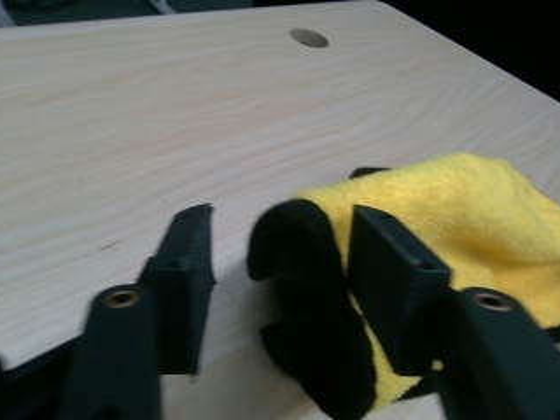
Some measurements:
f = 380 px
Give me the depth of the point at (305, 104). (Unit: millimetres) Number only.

357

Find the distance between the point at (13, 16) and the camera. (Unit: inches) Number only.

60.2

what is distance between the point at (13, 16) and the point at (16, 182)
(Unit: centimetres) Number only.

183.8

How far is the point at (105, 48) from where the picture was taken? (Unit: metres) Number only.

0.336

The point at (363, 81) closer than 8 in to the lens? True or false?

false

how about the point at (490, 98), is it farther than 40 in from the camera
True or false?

false

